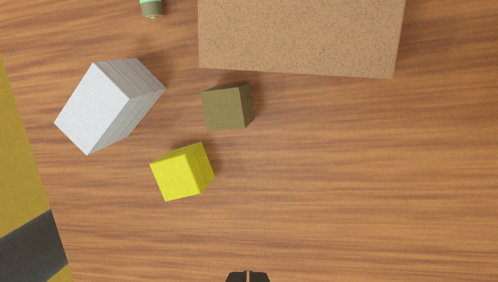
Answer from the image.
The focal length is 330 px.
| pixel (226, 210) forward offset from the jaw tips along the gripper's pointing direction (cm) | 13.2 |
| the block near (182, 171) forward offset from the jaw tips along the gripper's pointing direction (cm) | 11.4 |
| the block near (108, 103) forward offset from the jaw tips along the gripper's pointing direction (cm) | 11.5 |
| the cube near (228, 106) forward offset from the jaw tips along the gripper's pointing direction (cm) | 11.6 |
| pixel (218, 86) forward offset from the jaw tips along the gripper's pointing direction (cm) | 14.0 |
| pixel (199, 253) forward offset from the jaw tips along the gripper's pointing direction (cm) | 13.3 |
